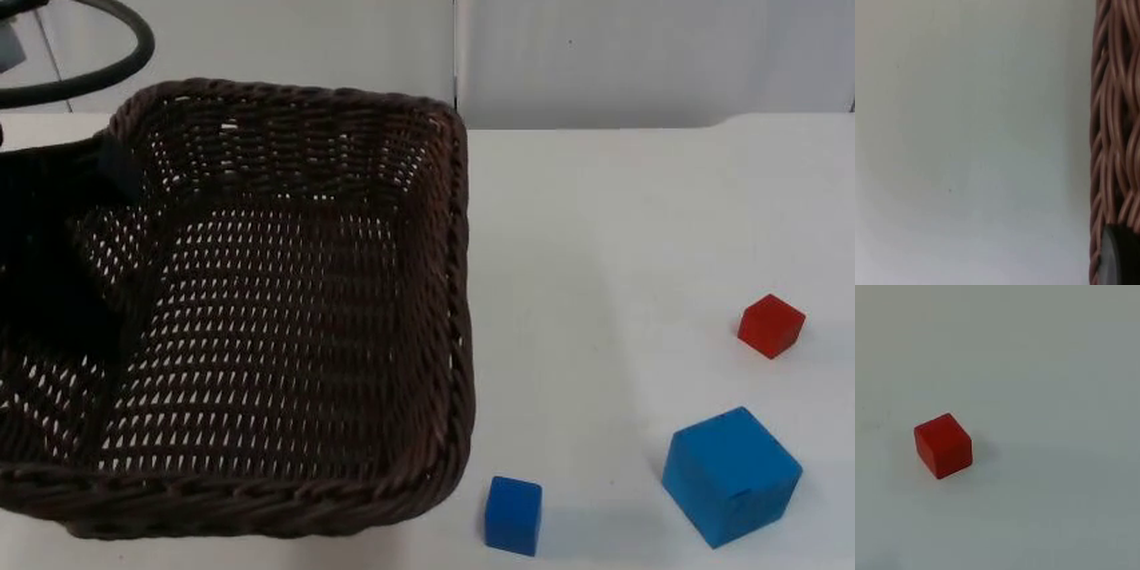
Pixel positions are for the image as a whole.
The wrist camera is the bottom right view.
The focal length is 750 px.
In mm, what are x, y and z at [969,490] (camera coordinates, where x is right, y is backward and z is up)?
(-19, -506, -43)

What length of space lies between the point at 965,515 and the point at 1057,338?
19.7cm

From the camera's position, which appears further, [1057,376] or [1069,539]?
[1057,376]

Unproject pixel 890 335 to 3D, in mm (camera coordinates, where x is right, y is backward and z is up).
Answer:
(-90, -629, 76)

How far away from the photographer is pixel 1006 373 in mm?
592

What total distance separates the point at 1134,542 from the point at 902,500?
155 millimetres

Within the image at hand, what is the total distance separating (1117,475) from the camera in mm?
515

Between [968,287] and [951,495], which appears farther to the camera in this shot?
[968,287]

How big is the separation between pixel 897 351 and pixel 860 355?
30mm

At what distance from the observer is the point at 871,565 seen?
46.3 cm

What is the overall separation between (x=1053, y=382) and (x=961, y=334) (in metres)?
0.095

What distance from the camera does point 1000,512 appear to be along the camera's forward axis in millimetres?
492

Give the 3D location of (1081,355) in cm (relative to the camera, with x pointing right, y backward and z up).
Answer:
(6.6, -60.6, 5.6)

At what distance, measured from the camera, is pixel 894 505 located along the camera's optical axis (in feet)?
1.635

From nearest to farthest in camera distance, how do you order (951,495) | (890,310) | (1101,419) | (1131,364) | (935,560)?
(935,560), (951,495), (1101,419), (1131,364), (890,310)

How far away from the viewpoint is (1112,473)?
517mm

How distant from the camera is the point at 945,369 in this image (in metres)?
0.598

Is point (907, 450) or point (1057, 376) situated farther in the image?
point (1057, 376)

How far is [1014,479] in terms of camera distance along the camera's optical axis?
0.513 meters

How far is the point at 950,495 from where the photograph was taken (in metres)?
0.504

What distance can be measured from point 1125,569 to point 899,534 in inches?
5.69

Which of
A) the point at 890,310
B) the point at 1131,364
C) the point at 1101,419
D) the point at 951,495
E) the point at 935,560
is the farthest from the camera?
the point at 890,310

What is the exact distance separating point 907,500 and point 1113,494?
0.138 meters
